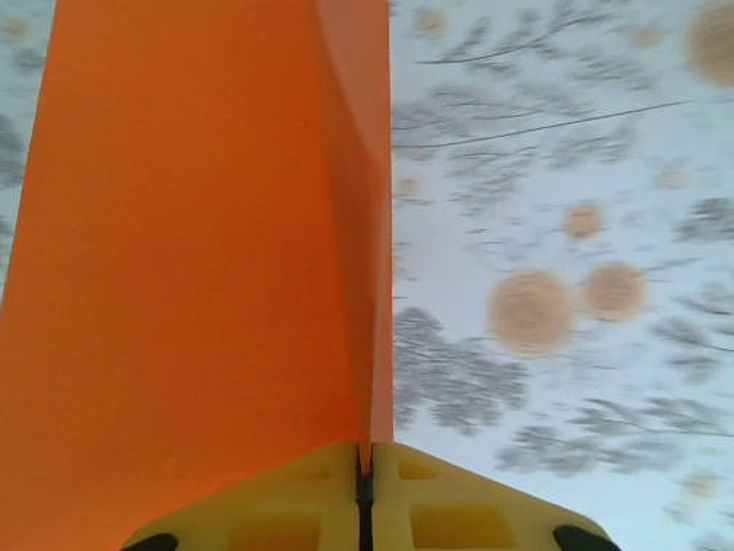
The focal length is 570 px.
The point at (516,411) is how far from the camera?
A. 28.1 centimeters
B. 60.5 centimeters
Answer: A
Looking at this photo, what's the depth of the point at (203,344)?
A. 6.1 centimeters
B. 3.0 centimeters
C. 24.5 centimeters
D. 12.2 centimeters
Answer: D
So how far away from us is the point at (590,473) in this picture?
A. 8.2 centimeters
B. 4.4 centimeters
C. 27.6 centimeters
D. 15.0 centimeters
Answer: C
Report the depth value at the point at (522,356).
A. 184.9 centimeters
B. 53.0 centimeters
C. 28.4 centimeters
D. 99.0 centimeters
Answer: C
